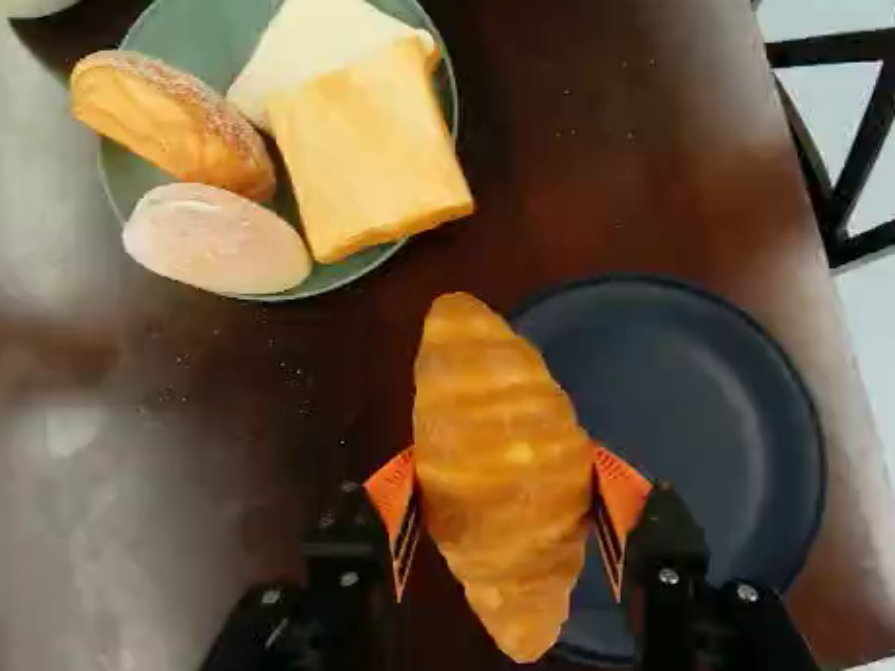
**Question:** A laser rangefinder at the camera fires one pulse that strikes both the oblong browned roll and the croissant. Does the reflection off the oblong browned roll come back earlier?
**Answer:** no

**Question:** If this photo were printed on thin paper and viewed from the printed side, on which side would the empty plate at pixel (711,417) be: left or right?
**Answer:** right

**Question:** If a gripper meant to grasp the leftmost of the oblong browned roll or the croissant in the image slipped onto the other one, which did it end up grasping?
**Answer:** the croissant

**Question:** If a flash went off at the camera, which object would its light reach last, the croissant or the oblong browned roll?
**Answer:** the oblong browned roll

**Question:** Which side of the empty plate at pixel (711,417) would you tap to send it toward the middle of the picture, right or left?
**Answer:** right

